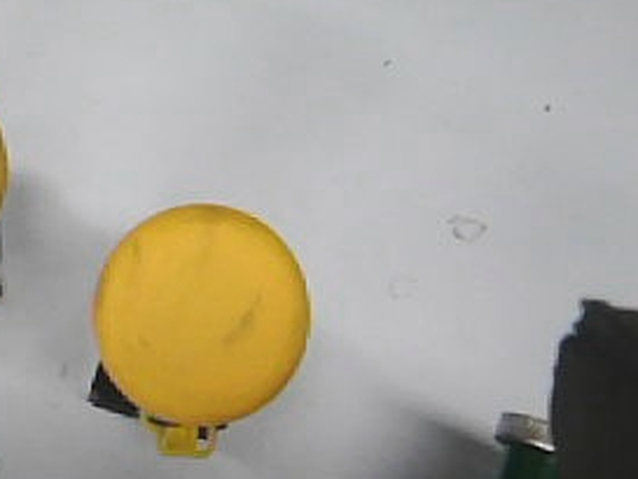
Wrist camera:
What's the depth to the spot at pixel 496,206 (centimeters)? ~29.3 centimetres
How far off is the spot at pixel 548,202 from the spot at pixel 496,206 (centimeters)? ~1.4 centimetres
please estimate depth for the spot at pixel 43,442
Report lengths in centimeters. ~26.1 centimetres
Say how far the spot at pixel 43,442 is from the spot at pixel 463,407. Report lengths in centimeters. ~9.9 centimetres
